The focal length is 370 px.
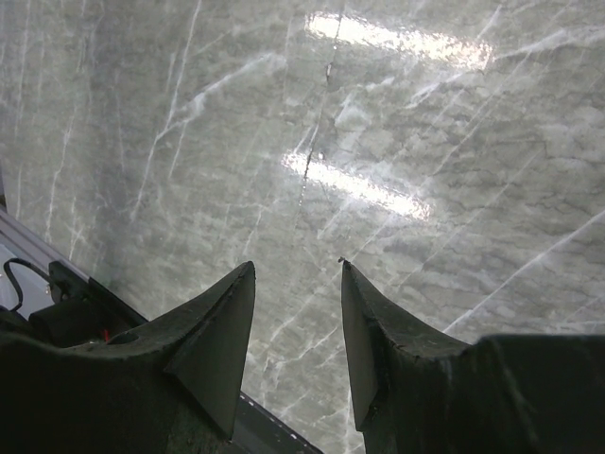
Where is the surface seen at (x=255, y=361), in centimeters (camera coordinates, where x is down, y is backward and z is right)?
(12.9, -35.0, -5.1)

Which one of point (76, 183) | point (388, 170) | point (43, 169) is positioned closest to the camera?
point (388, 170)

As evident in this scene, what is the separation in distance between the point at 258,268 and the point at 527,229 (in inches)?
7.96

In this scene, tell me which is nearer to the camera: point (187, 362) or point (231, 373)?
point (187, 362)

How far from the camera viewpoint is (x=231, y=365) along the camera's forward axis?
109mm

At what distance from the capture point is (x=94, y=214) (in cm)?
43.7

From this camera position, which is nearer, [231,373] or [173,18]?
[231,373]

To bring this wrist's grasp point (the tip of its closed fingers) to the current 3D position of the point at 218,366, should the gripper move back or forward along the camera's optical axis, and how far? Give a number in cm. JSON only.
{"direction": "back", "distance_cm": 5.4}

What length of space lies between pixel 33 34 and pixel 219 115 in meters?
0.286

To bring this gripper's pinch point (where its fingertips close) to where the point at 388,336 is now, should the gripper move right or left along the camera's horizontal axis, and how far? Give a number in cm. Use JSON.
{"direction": "right", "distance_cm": 2.2}

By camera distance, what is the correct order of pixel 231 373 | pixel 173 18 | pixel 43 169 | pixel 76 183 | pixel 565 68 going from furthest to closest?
pixel 43 169, pixel 76 183, pixel 173 18, pixel 565 68, pixel 231 373

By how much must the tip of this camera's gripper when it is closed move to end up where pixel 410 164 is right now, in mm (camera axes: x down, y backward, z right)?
(-56, -77, 67)

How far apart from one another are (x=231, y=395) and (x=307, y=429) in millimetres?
267

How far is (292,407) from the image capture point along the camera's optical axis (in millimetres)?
340

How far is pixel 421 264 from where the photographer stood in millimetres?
239

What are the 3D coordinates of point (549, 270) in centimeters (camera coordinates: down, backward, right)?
(2.5, -20.1, 13.1)

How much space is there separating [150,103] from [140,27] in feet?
0.205

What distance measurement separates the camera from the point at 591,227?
18.7 centimetres

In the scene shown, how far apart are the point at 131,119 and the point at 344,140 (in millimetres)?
228

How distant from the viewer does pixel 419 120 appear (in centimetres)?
21.8

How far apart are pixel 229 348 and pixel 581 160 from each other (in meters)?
0.187

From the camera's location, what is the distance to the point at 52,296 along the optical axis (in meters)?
0.527

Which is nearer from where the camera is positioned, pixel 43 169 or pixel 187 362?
pixel 187 362

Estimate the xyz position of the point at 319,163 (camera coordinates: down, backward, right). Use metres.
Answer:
(-0.043, -0.260, 0.007)

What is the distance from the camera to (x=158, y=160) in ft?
1.148

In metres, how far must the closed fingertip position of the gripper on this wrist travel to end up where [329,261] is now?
0.129

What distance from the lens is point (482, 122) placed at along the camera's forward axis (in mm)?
200
